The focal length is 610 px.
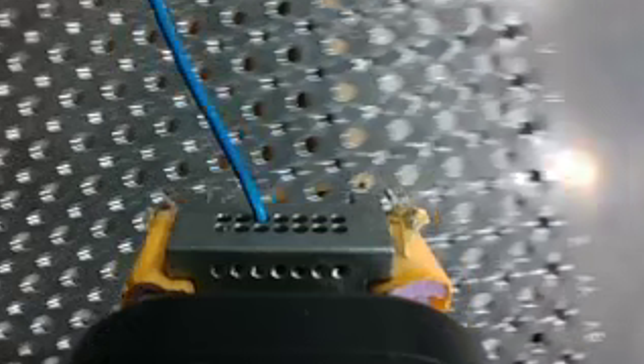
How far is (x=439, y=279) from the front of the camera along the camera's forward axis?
0.397ft

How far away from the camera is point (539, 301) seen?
26.7 cm

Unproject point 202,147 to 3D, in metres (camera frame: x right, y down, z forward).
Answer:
(-0.053, -0.015, 0.268)

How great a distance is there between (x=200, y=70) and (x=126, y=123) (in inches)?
1.61

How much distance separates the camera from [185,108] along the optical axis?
26.7 cm

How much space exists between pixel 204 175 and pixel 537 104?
0.14m

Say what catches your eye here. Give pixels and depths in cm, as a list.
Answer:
- connector [277,238]: 11.7 cm

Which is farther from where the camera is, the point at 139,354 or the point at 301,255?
the point at 301,255

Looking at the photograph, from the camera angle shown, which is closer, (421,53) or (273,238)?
(273,238)

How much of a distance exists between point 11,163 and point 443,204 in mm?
196

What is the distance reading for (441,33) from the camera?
260 millimetres

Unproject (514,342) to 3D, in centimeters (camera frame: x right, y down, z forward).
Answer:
(8.3, 6.9, 26.9)

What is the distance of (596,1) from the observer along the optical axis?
0.26m

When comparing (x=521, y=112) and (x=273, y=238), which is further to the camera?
(x=521, y=112)

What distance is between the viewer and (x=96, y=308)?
0.28 metres

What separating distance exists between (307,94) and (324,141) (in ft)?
0.07

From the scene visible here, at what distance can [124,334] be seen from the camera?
7.9cm

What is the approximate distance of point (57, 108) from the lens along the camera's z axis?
0.27 meters
